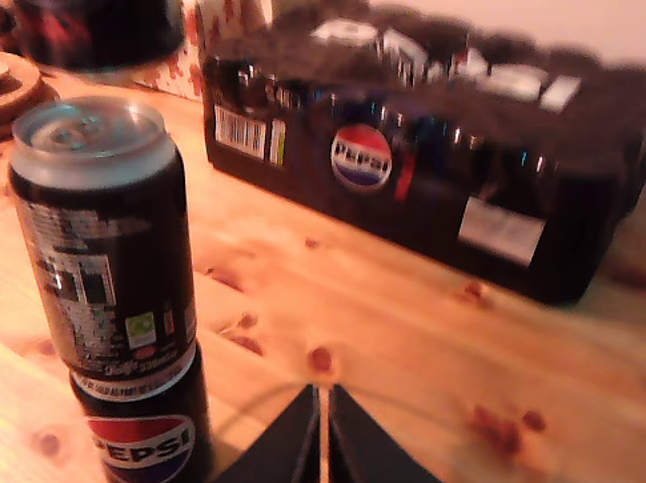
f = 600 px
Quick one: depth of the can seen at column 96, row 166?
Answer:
From the lens, the can seen at column 96, row 166 is about 20.9 cm away.
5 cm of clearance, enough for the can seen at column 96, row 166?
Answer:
nope
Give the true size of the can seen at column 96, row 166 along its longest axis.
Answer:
Taking its longest dimension, the can seen at column 96, row 166 measures about 11.8 cm.
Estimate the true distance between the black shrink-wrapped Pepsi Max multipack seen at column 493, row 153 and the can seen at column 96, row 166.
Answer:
The black shrink-wrapped Pepsi Max multipack seen at column 493, row 153 and the can seen at column 96, row 166 are 32.5 cm apart.
